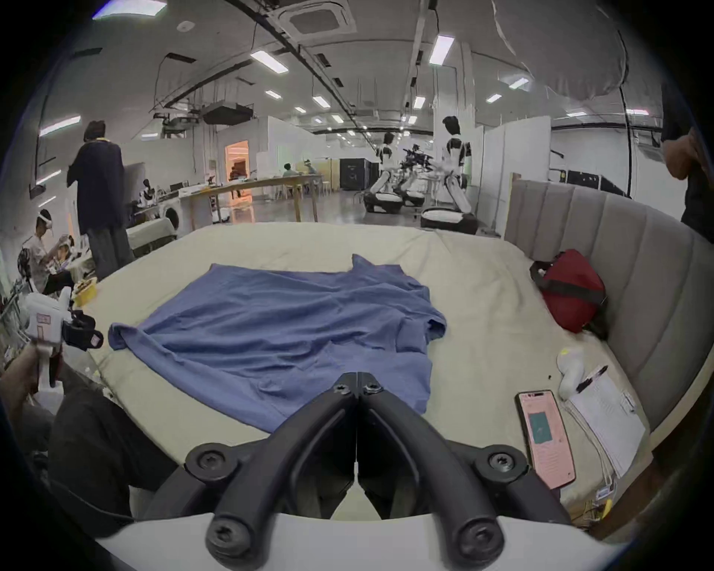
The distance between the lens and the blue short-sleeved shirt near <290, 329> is 36 cm.
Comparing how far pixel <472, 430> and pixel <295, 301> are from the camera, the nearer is pixel <472, 430>.
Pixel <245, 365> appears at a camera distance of 29 cm.
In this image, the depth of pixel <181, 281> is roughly 53 cm.
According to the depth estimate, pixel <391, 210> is 366 cm from the camera.
